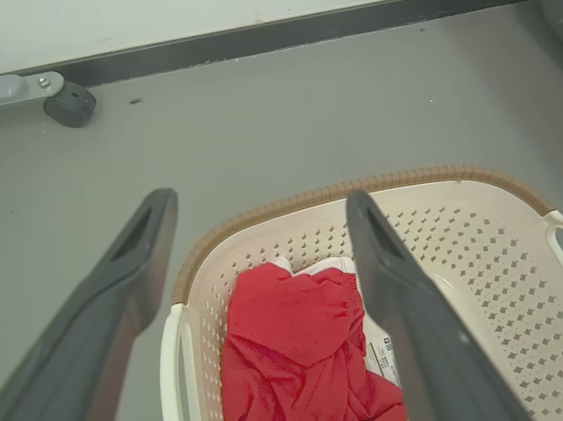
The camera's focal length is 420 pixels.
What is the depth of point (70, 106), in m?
0.54
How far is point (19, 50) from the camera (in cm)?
54.9
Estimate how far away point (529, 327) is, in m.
0.35
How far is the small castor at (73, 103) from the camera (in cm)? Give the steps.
Real span ≈ 5.9 cm
Edges: (56, 121), (87, 90)
Apparent span = √((87 − 56)² + (121 − 90)²) = 44 px
Depth = focal length × real span / apparent span = 420 × 5.9 / 44 = 56.3 cm
